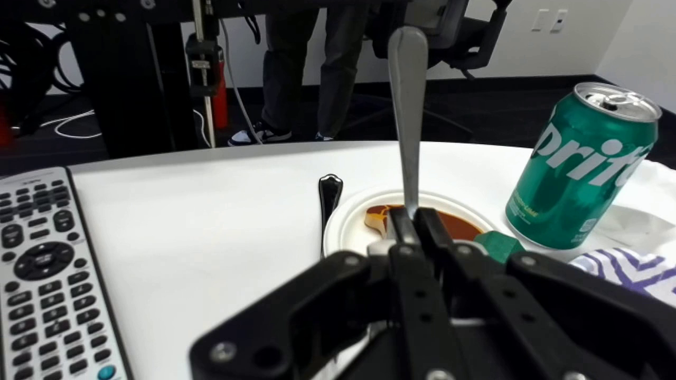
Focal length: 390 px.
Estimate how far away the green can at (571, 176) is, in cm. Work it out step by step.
Physical span ≈ 12.7 cm
Edge pixels: (530, 240), (627, 90)
Apparent span = √((627 − 530)² + (240 − 90)²) = 179 px
Distance = focal length × physical span ÷ apparent span = 390 × 12.7 ÷ 179 = 27.7 cm
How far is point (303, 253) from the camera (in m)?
0.29
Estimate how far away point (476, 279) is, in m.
0.10
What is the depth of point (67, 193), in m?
0.28
